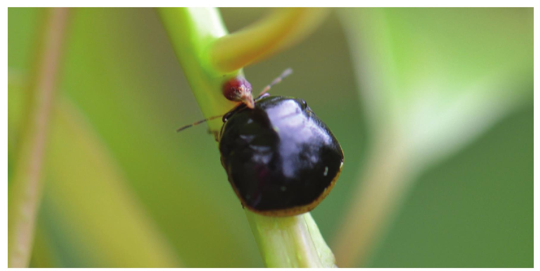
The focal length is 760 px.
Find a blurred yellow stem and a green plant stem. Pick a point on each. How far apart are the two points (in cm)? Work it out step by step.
Blurred yellow stem: pixel (33, 144), depth ≈ 3.2 cm
Green plant stem: pixel (211, 100), depth ≈ 2.8 cm
Gap across the image ≈ 0.8 cm
Depth gap = 3.2 - 2.8 = 0.4 cm
Total distance = √(gap across the image² + depth gap²) = √(0.8² + 0.4²) = 0.9 cm
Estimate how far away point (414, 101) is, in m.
0.043
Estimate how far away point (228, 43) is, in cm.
2.7
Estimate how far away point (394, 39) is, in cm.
4.4
